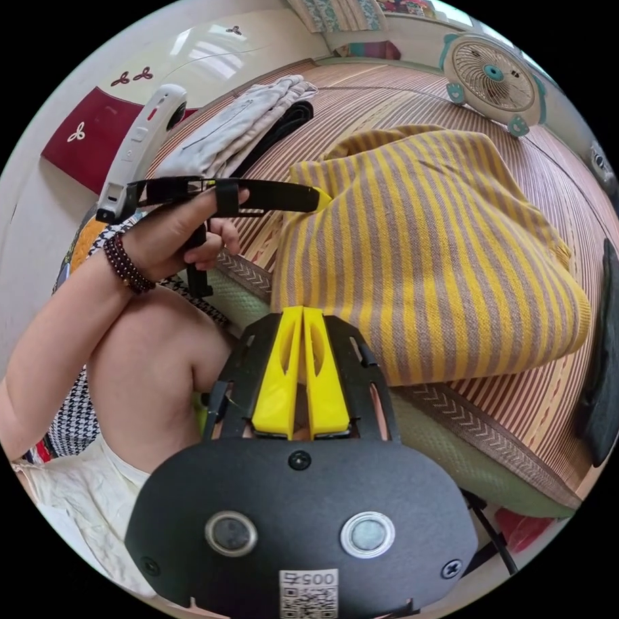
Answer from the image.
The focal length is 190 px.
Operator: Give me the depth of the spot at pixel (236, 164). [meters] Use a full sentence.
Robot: From the lens, the spot at pixel (236, 164) is about 0.343m away.
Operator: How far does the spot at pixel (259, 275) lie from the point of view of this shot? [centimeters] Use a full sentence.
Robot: The distance from the camera to the spot at pixel (259, 275) is 28.3cm.
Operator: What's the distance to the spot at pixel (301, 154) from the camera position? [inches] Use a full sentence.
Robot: The spot at pixel (301, 154) is at a depth of 13.4in.
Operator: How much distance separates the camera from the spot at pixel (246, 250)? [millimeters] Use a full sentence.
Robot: From the viewpoint of this photo, the spot at pixel (246, 250) is 306mm away.
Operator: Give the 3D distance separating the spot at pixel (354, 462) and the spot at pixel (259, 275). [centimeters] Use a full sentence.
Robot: Going straight from the spot at pixel (354, 462) to the spot at pixel (259, 275) covers 27.3cm.
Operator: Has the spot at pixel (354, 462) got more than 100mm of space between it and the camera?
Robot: No
